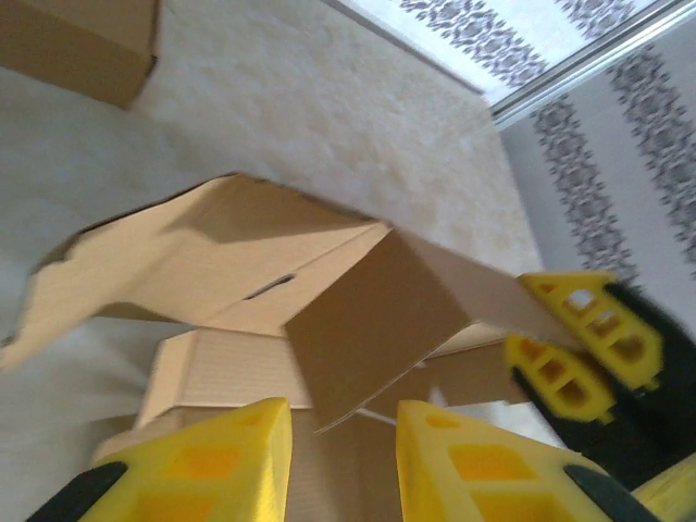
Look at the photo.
What depth would a depth sensor at the camera report for the closed cardboard box located at (76, 42)? Answer: Approx. 237 millimetres
Quick one: depth of pixel (270, 468)? Answer: Approx. 70 millimetres
I want the one farther from the camera, pixel (691, 112) or pixel (236, 22). Answer: Pixel (691, 112)
Identify whichever of pixel (281, 425) and pixel (573, 144) lies farther from the camera. Answer: Pixel (573, 144)
i need the depth for pixel (164, 423) Answer: Approx. 235 millimetres
What's the length of the vector from the closed cardboard box located at (76, 42) to pixel (236, 22)? Answer: Approx. 189 millimetres
How far does pixel (647, 367) lie from the point of view of this shot? Answer: Approx. 151 millimetres
Measure how far pixel (647, 367) and pixel (573, 144) are from each other. Answer: Approx. 705 millimetres
